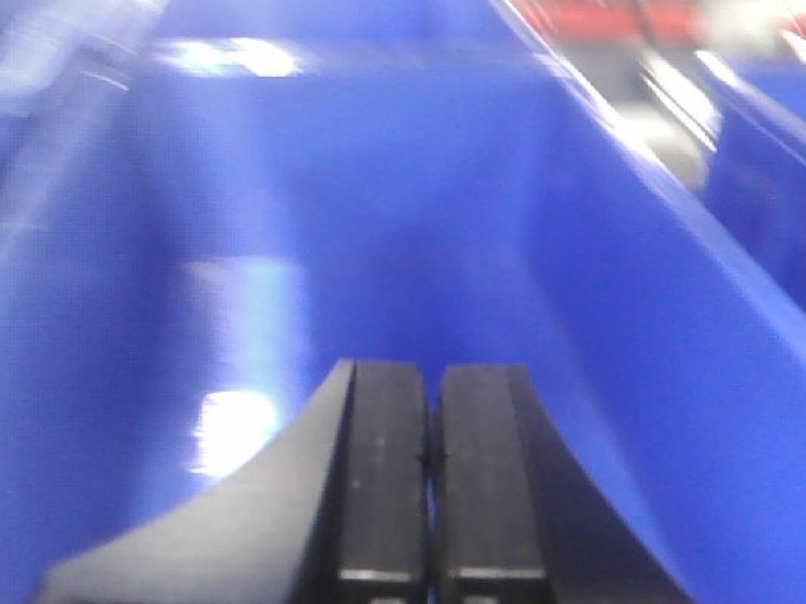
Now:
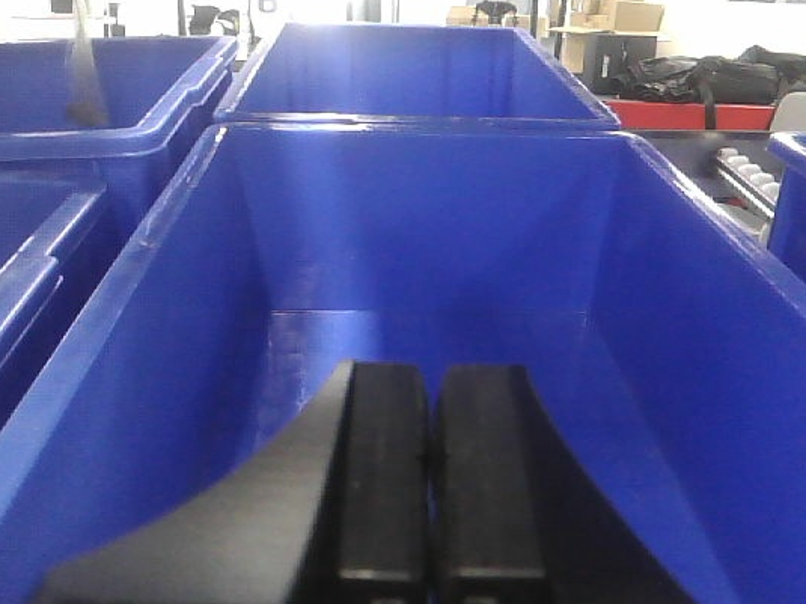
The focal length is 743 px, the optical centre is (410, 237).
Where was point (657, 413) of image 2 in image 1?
[590, 362]
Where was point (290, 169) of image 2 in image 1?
[203, 116]
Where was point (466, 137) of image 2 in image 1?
[393, 78]
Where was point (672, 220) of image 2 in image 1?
[607, 168]
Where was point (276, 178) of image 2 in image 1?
[189, 127]
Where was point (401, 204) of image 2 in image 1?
[327, 150]
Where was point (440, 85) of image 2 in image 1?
[367, 7]
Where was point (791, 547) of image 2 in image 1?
[721, 506]
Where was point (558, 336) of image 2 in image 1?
[492, 281]
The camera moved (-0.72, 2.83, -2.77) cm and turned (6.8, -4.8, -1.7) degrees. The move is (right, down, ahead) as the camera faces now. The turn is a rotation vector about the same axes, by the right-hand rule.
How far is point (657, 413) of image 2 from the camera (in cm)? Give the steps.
Match in image 1: (590, 362)
Lens distortion: small
Without the rotation = (590, 362) rotated by (-6.8, 4.8, 1.7) degrees = (658, 466)
Shift in y = 466 - 413 = 53 px
Pixels from centre = 466 - 237 = 229 px
Depth = (focal length · move down - pixels from centre · move ahead) / shift = (743 · 2.83 - 229 · (-2.77)) / 53 = (2102.69 - (-634.33)) / 53 = 2737.02 / 53 = 51.6 cm
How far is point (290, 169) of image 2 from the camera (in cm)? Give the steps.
Match in image 1: (203, 116)
Lens distortion: small
Without the rotation = (203, 116) rotated by (-6.8, 4.8, 1.7) degrees = (273, 202)
Shift in y = 202 - 169 = 33 px
Pixels from centre = 202 - 237 = -35 px
Depth = (focal length · move down - pixels from centre · move ahead) / shift = (743 · 2.83 - (-35) · (-2.77)) / 33 = (2102.69 - 96.95) / 33 = 2005.74 / 33 = 60.8 cm
